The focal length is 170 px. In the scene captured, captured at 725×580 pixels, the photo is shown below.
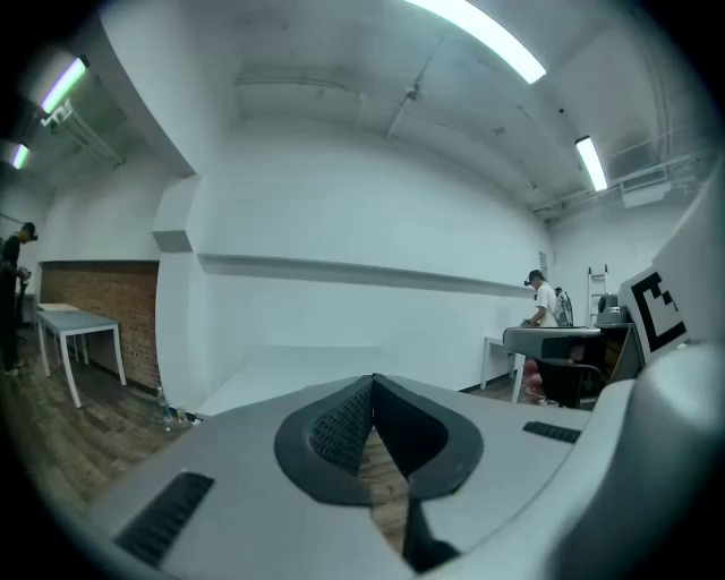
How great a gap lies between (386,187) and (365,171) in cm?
27.9

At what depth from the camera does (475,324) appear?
79.74 inches

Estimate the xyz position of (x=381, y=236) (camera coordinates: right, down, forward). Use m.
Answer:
(0.112, -0.483, 1.577)

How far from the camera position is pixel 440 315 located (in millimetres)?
1874

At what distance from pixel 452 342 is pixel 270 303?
204.9 cm

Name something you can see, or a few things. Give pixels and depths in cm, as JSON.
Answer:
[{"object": "pale tabletop", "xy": [307, 368], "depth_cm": 97.1}]

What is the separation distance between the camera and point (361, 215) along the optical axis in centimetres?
153.9

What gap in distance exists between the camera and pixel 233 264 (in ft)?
4.40

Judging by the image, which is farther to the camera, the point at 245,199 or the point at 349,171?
the point at 349,171

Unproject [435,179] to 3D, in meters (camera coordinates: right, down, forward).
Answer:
(0.807, -1.317, 1.816)

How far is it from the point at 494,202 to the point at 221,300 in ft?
12.03

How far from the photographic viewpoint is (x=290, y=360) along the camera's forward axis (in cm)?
107.2

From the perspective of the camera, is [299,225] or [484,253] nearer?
[299,225]

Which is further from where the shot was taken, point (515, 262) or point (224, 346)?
point (515, 262)

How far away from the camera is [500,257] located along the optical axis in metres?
2.06

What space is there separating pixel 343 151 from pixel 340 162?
0.17 m

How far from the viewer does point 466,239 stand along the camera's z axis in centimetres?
187.7

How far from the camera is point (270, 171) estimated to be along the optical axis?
4.343ft
